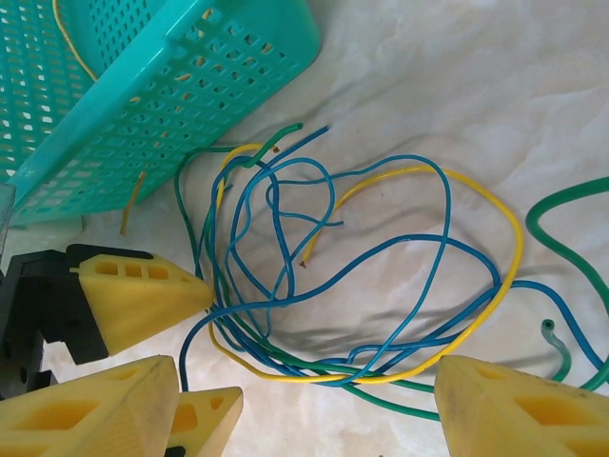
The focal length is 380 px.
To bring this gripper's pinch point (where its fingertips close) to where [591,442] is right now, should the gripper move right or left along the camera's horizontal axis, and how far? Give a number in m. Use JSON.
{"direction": "right", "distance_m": 0.044}

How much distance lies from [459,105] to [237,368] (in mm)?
190

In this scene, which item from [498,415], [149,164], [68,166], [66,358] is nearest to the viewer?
[498,415]

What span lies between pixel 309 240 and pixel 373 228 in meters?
0.038

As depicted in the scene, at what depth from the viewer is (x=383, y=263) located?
188 mm

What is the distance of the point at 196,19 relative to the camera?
0.124m

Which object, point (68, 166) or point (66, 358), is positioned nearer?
point (68, 166)

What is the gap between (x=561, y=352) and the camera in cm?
14.7

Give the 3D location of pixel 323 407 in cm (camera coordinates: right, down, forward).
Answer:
(1.0, 9.3, 19.7)

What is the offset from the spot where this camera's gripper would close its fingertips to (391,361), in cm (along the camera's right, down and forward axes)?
(4.0, 2.5, 8.0)

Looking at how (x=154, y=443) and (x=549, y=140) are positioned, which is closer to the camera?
(x=154, y=443)

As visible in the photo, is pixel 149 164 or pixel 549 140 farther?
pixel 149 164

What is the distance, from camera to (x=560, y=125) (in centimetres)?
15.5

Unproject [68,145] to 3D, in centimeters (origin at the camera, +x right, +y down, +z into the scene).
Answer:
(-9.7, -3.6, 15.3)

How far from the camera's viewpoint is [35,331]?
157mm

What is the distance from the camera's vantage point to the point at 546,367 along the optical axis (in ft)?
0.490

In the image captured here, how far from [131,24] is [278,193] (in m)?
0.216

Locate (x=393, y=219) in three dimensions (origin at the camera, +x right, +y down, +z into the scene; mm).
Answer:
(44, -7, 187)

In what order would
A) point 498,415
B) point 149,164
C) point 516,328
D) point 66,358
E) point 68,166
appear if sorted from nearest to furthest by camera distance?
point 498,415
point 516,328
point 68,166
point 149,164
point 66,358

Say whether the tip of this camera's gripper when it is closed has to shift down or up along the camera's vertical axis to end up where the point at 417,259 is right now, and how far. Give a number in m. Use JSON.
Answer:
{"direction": "up", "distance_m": 0.022}

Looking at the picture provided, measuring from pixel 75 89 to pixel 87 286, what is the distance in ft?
0.738

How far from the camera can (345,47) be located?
21.0 centimetres

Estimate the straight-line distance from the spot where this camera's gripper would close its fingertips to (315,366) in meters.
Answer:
0.098

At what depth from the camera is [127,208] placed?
25.7 centimetres

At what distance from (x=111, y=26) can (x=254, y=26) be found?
0.791ft

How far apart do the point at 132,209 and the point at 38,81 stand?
4.92 inches

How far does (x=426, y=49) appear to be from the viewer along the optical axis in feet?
0.612
